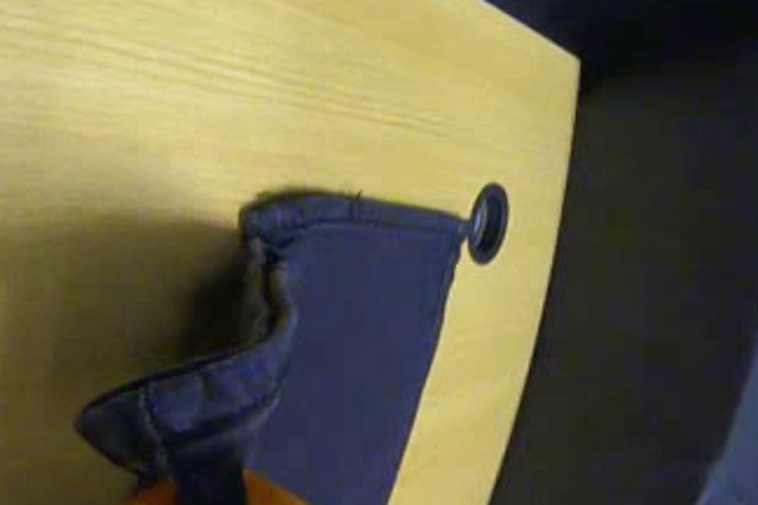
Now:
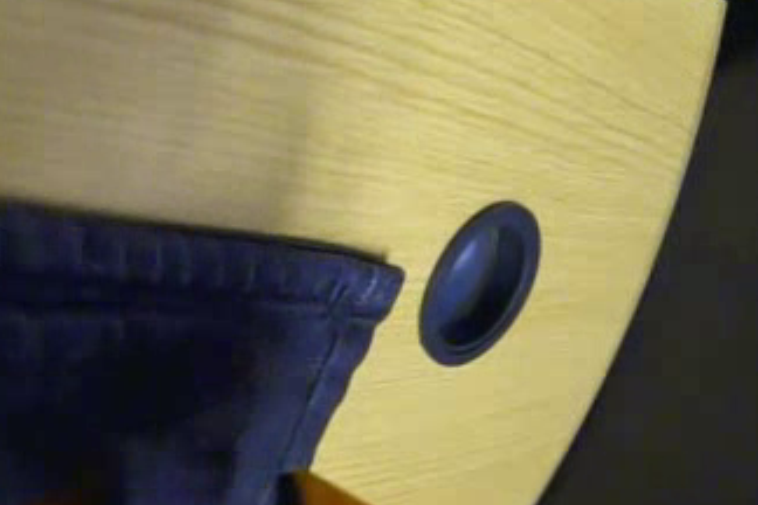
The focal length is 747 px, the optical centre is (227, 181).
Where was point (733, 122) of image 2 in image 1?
[584, 152]
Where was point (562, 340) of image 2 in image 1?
[510, 284]
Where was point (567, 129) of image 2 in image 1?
[498, 172]
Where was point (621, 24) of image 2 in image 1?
[517, 115]
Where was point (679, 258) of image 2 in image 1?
[565, 232]
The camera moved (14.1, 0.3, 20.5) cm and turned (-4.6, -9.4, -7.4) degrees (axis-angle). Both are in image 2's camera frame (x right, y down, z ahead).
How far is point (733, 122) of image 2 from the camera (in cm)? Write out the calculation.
Same point in image 1: (584, 152)
Lens distortion: too large to triangulate
Depth by eye: about 27.7 cm
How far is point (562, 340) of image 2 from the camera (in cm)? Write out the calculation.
Same point in image 1: (510, 284)
Lens distortion: too large to triangulate
Depth by eye: about 26.8 cm
